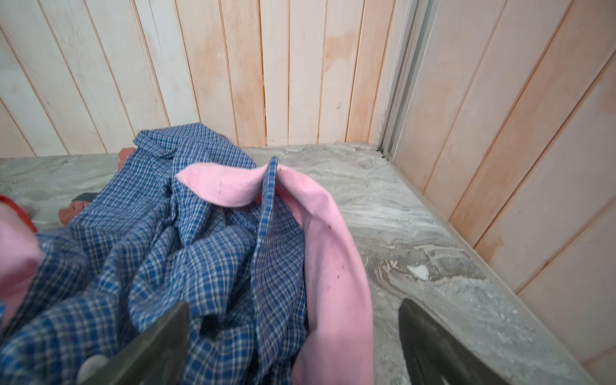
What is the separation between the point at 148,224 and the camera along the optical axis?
0.174 meters

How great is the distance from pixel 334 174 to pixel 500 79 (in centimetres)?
24.6

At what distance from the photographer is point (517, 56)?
0.256 metres

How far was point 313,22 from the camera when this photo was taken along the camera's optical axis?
0.389m

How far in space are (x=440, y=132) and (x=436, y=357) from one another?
394mm

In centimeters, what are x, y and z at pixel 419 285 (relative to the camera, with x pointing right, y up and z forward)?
(13.0, -9.3, 22.0)

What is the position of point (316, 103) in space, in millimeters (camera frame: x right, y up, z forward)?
(50, 172, 461)

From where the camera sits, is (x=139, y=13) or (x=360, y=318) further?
(x=139, y=13)

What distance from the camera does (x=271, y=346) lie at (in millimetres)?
117

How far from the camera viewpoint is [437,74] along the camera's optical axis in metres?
0.369

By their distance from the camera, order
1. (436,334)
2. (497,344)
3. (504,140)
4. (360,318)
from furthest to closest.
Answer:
(504,140), (497,344), (360,318), (436,334)

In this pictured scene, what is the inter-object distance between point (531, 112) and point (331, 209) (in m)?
0.273

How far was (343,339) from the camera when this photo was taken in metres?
0.132

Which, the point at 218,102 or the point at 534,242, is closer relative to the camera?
the point at 534,242

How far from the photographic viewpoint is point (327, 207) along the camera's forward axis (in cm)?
17.0

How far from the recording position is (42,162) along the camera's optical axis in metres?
0.413

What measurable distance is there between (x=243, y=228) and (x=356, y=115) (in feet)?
1.294

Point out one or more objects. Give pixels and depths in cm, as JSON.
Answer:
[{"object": "blue checked cloth", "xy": [167, 260], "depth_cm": 14.5}]
